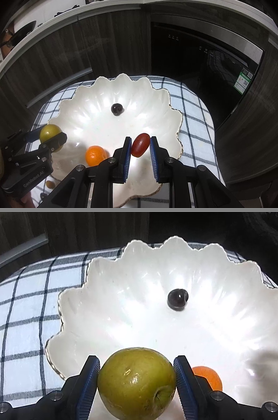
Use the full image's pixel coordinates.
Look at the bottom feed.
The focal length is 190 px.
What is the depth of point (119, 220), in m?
0.670
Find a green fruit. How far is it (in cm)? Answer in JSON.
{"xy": [137, 384], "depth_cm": 9.1}
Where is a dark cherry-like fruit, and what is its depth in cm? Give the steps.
Position in the image: (178, 298)
Edge pixels: (172, 309), (181, 288)
Size in the image = √((181 − 172)² + (309 − 288)²) = 23 px
Real size ≈ 3.1 cm
Distance from the camera = focal length × real size ÷ size in the image = 190 × 3.1 ÷ 23 = 25.6 cm
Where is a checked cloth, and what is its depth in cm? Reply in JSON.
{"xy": [15, 318], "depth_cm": 24.2}
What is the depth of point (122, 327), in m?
0.237
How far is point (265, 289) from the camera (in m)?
0.218
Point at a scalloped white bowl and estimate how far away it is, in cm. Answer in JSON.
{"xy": [227, 262], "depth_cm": 24.9}
